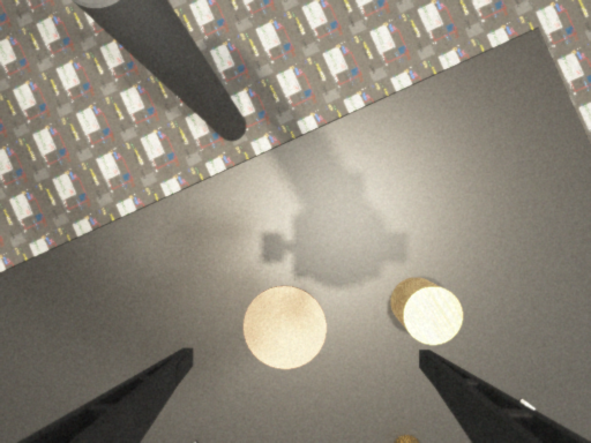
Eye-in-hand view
viewer distance to the cylinder at x=426, y=310	317 millimetres.
the coaster at x=284, y=327 distance from viewpoint	370 millimetres.
the point at x=14, y=94 behind the point at x=118, y=272 (depth)	638 millimetres.
the point at x=365, y=181 z-depth	368 millimetres.
estimated depth of the point at x=380, y=155	367 millimetres.
sensor-to-point at x=140, y=395 distance	85 millimetres.
3D distance between the cylinder at x=426, y=310 and the point at x=380, y=155	169 millimetres.
camera depth of the point at x=261, y=428	377 millimetres.
